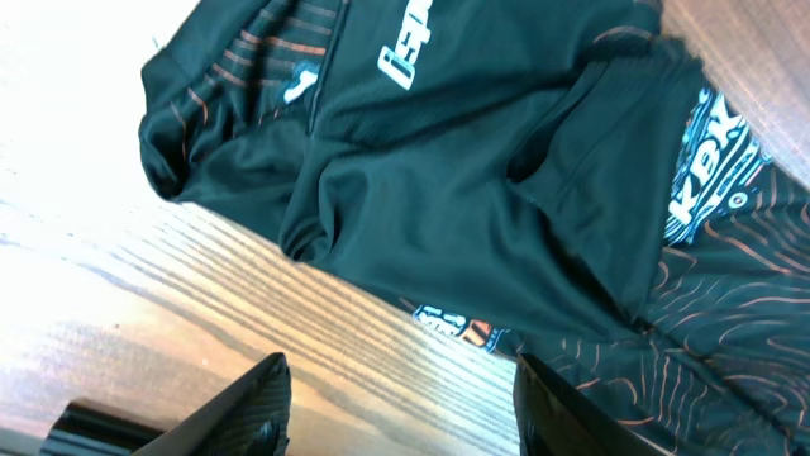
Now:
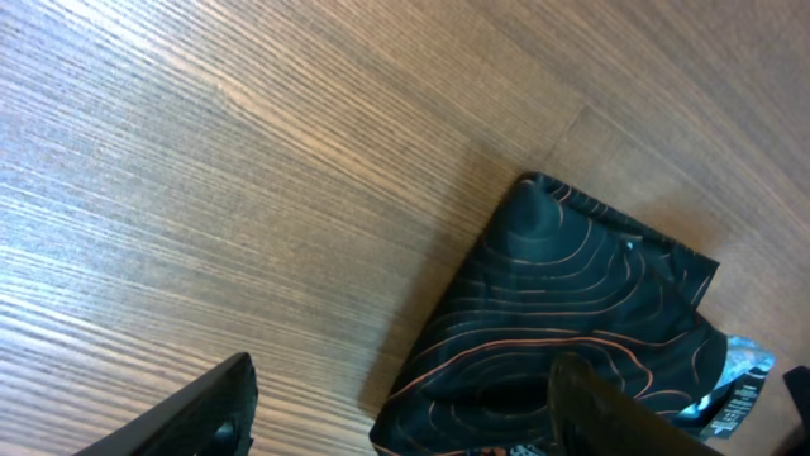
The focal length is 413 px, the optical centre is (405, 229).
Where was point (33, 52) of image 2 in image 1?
out of view
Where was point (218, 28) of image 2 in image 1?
out of view
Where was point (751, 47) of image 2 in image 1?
out of view
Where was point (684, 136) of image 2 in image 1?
out of view
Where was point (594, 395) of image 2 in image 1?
on the gripper
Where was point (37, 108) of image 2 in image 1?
out of view
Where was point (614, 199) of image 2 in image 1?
out of view
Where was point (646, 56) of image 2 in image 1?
out of view
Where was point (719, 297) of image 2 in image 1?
out of view
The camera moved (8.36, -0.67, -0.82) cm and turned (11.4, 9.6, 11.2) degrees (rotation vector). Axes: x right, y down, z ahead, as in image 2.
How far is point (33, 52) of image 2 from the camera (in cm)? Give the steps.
Match in image 1: out of view, so can't triangulate
Estimated depth ≈ 15.7 cm
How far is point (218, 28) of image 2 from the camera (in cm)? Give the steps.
Match in image 1: out of view, so can't triangulate
Estimated depth ≈ 17.0 cm
